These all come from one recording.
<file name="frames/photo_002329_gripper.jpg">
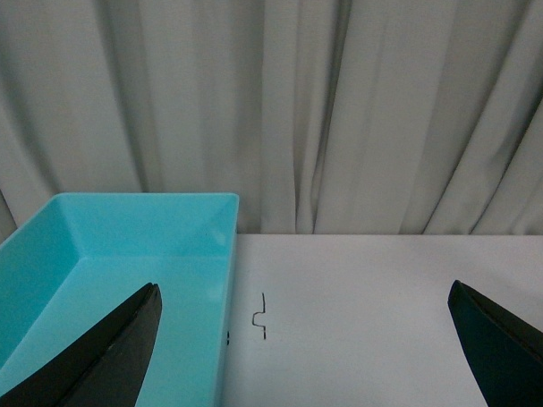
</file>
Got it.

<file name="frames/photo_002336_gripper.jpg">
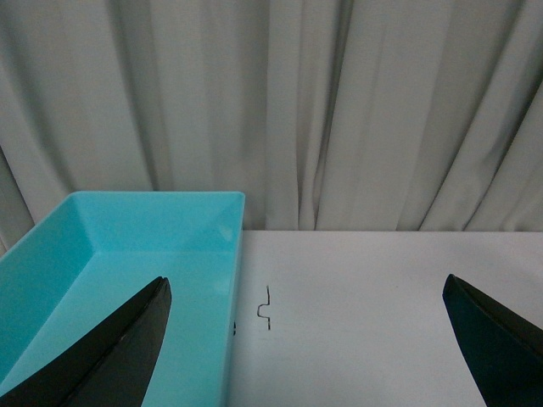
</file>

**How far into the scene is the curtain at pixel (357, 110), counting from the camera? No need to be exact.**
44 centimetres

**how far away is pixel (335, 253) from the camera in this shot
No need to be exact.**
52 centimetres

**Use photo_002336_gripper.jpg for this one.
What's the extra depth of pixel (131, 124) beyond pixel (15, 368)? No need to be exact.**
10 centimetres

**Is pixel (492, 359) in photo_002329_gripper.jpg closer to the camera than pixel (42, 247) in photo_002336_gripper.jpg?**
yes

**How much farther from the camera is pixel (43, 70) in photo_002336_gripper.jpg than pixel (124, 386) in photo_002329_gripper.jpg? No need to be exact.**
34 centimetres

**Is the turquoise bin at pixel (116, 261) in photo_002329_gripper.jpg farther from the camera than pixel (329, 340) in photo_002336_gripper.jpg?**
yes

